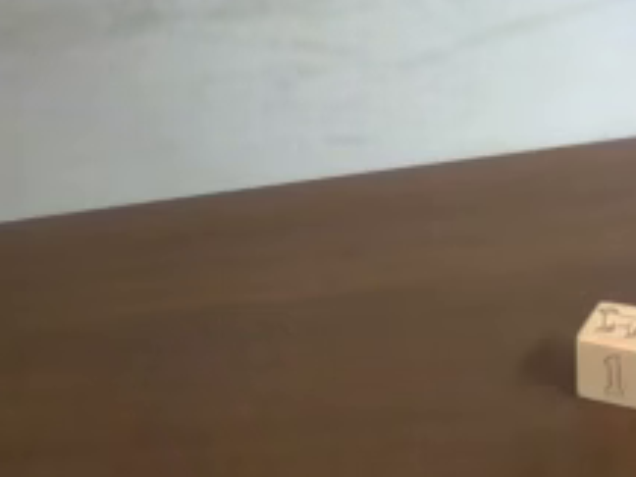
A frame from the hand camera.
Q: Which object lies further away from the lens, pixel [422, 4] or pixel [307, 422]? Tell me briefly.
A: Between pixel [422, 4] and pixel [307, 422], the more distant from the lens is pixel [422, 4].
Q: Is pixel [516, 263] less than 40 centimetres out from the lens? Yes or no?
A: No.
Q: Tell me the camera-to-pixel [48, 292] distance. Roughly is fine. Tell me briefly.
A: Relative to the camera, pixel [48, 292] sits at a depth of 56 centimetres.
